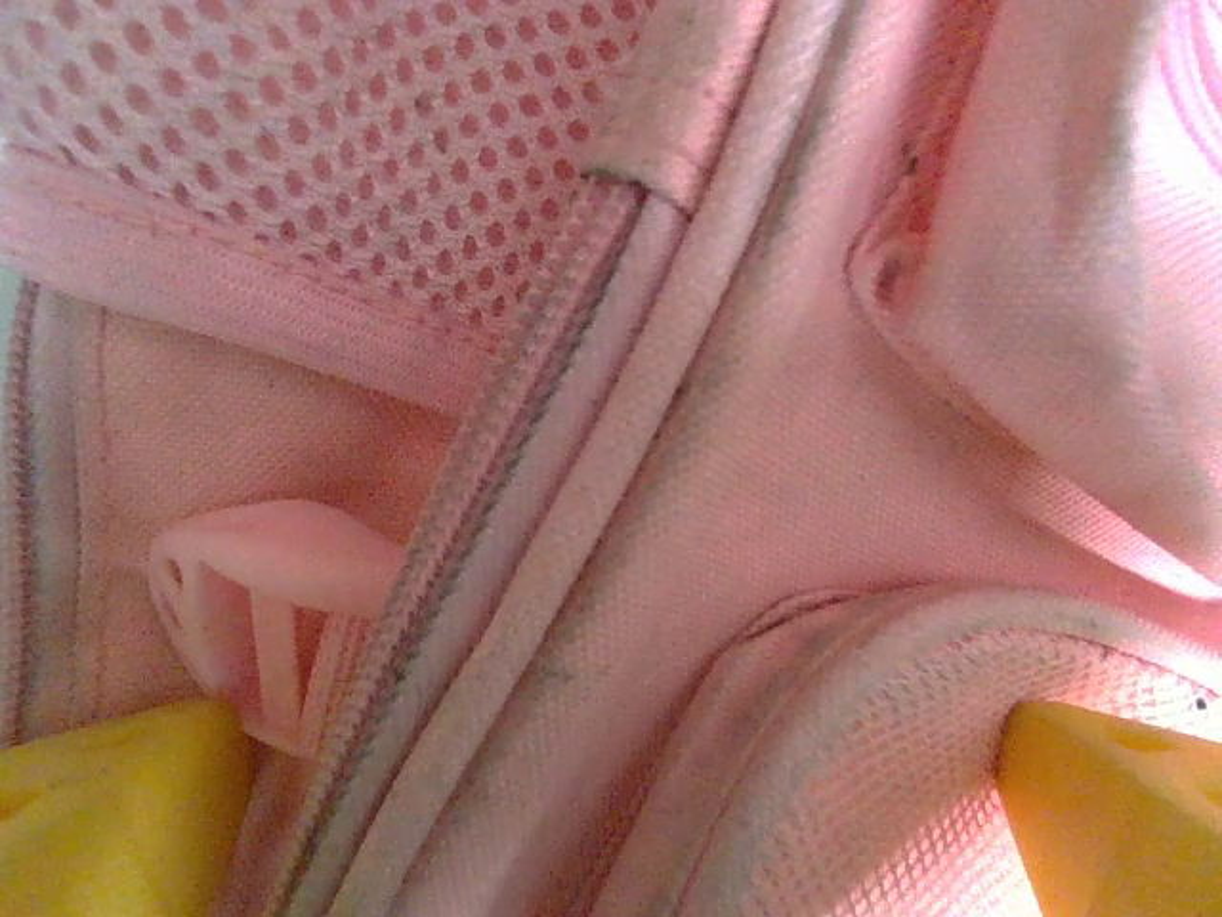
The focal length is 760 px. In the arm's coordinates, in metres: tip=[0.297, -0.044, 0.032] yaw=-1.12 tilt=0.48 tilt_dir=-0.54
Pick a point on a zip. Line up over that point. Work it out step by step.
Zip: pixel (501, 554)
Going straight down, the gripper lands at: (618, 738)
Offset right in the image ~ -0.014 m
Offset up in the image ~ 0.026 m
Image right, in the arm's axes = (cos(yaw), sin(yaw)) = (cos(-1.12), sin(-1.12)) = (0.436, -0.900)
Image up, in the arm's axes = (-sin(yaw), cos(yaw)) = (0.900, 0.436)
Move = offset right * image right + offset up * image up = -0.014 * (0.436, -0.900) + 0.026 * (0.900, 0.436) = (0.017, 0.024) m
Goal = tip + move = (0.297, -0.044) + (0.017, 0.024) = (0.314, -0.020) m
Length of the move = sqrt(0.017**2 + 0.024**2) = 0.029 m
Lined up before the move (within 0.02 m)? 0.029 >= 0.02, so no
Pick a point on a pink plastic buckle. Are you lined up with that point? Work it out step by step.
Pink plastic buckle: pixel (251, 595)
Going straight down, the gripper lands at: (618, 738)
Offset right in the image ~ -0.041 m
Offset up in the image ~ 0.020 m
Image right, in the arm's axes = (cos(yaw), sin(yaw)) = (cos(-1.12), sin(-1.12)) = (0.436, -0.900)
Image up, in the arm's axes = (-sin(yaw), cos(yaw)) = (0.900, 0.436)
Move = offset right * image right + offset up * image up = -0.041 * (0.436, -0.900) + 0.020 * (0.900, 0.436) = (0.000, 0.046) m
Goal = tip + move = (0.297, -0.044) + (0.000, 0.046) = (0.297, 0.002) m
Length of the move = sqrt(0.000**2 + 0.046**2) = 0.046 m
Lined up (within 0.02 m)? 0.046 >= 0.02, so no
